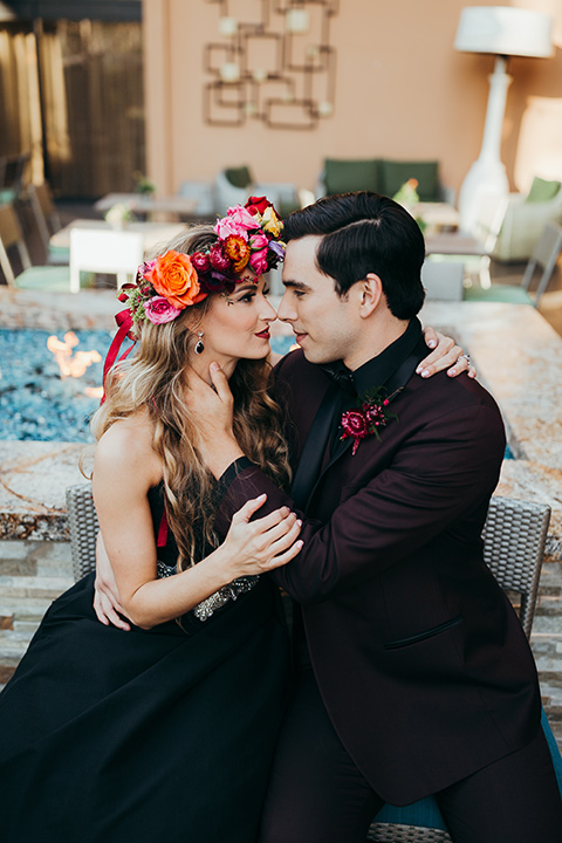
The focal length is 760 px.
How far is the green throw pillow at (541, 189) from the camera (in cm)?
853.9
